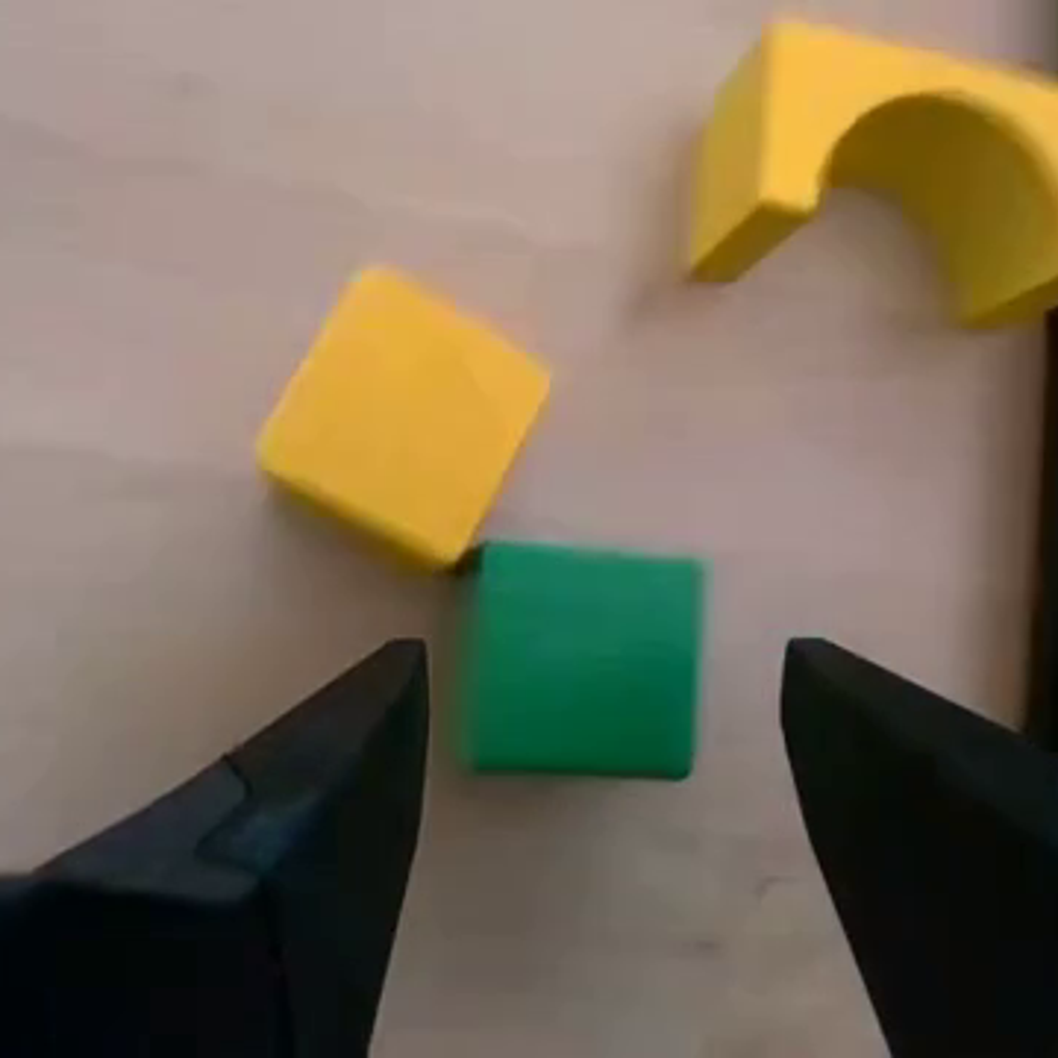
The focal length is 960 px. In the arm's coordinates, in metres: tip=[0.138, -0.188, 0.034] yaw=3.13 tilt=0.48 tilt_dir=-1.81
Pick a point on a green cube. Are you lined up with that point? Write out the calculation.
Green cube: pixel (586, 662)
Where the gripper would land: (585, 683)
Offset right in the image ≈ 0.000 m
Offset up in the image ≈ 0.002 m
Image right, in the arm's axes = (cos(yaw), sin(yaw)) = (cos(3.13), sin(3.13)) = (-1.000, 0.012)
Image up, in the arm's axes = (-sin(yaw), cos(yaw)) = (-0.012, -1.000)
Move = offset right × image right + offset up × image up = 0.000 × (-1.000, 0.012) + 0.002 × (-0.012, -1.000) = (0.000, -0.002) m
Target = tip + move = (0.138, -0.188) + (0.000, -0.002) = (0.138, -0.190) m
Length of the move = √(0.000² + (-0.002)²) = 0.002 m
Lined up (within 0.02 m)? 0.002 < 0.02, so yes
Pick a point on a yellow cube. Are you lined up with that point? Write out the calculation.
Yellow cube: pixel (404, 409)
Where the gripper would land: (585, 683)
Offset right in the image ≈ -0.025 m
Offset up in the image ≈ 0.036 m
Image right, in the arm's axes = (cos(yaw), sin(yaw)) = (cos(3.13), sin(3.13)) = (-1.000, 0.012)
Image up, in the arm's axes = (-sin(yaw), cos(yaw)) = (-0.012, -1.000)
Move = offset right × image right + offset up × image up = -0.025 × (-1.000, 0.012) + 0.036 × (-0.012, -1.000) = (0.025, -0.036) m
Target = tip + move = (0.138, -0.188) + (0.025, -0.036) = (0.163, -0.224) m
Length of the move = √(0.025² + (-0.036)²) = 0.044 m
Lined up (within 0.02 m)? 0.044 ≥ 0.02, so no
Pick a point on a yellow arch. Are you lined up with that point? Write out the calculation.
Yellow arch: pixel (915, 163)
Where the gripper would land: (585, 683)
Offset right in the image ≈ 0.061 m
Offset up in the image ≈ 0.088 m
Image right, in the arm's axes = (cos(yaw), sin(yaw)) = (cos(3.13), sin(3.13)) = (-1.000, 0.012)
Image up, in the arm's axes = (-sin(yaw), cos(yaw)) = (-0.012, -1.000)
Move = offset right × image right + offset up × image up = 0.061 × (-1.000, 0.012) + 0.088 × (-0.012, -1.000) = (-0.062, -0.087) m
Target = tip + move = (0.138, -0.188) + (-0.062, -0.087) = (0.076, -0.275) m
Length of the move = √((-0.062)² + (-0.087)²) = 0.107 m
Lined up (within 0.02 m)? 0.107 ≥ 0.02, so no
